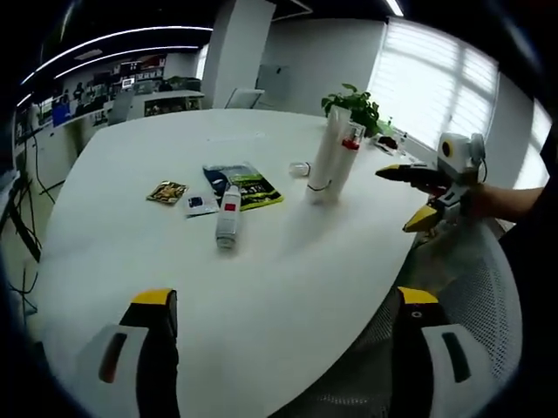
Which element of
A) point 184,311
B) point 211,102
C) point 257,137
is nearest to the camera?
point 184,311

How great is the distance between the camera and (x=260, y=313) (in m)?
0.174

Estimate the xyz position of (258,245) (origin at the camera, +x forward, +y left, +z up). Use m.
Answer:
(0.251, 0.034, -0.051)

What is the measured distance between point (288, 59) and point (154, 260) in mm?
3742

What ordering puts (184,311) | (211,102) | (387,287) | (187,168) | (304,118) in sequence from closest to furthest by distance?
1. (184,311)
2. (387,287)
3. (187,168)
4. (304,118)
5. (211,102)

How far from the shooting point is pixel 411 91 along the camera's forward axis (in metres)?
1.572

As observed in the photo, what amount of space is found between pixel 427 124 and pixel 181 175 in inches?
101.73

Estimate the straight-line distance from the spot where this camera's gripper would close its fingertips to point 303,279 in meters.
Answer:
0.109

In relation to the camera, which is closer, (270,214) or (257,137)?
(270,214)

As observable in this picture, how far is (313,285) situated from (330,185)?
0.217m

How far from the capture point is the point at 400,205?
455 mm

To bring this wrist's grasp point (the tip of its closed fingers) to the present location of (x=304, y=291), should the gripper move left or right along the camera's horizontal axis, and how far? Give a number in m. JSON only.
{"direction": "right", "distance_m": 0.029}

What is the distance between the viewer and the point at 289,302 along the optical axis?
0.192 meters

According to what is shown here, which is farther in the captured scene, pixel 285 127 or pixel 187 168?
pixel 285 127

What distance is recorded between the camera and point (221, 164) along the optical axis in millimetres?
408

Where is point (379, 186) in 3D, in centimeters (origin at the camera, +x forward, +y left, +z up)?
(52.1, -30.4, 6.8)

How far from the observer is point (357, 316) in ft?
0.617

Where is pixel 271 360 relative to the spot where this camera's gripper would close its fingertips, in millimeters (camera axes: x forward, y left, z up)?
(11, 9, -98)

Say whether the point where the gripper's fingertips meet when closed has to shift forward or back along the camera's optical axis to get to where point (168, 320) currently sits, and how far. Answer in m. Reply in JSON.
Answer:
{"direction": "back", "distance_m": 0.060}

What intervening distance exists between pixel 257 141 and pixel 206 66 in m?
2.926

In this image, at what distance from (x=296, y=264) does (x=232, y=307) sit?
10.3 centimetres

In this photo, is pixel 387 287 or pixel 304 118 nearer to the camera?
pixel 387 287

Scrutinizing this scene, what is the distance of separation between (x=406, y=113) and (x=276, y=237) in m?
2.537

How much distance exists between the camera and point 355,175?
54.0 cm

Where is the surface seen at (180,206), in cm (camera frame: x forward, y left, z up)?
(27.2, 17.1, 0.3)

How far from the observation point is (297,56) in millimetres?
2462

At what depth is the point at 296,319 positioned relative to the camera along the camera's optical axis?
0.580ft
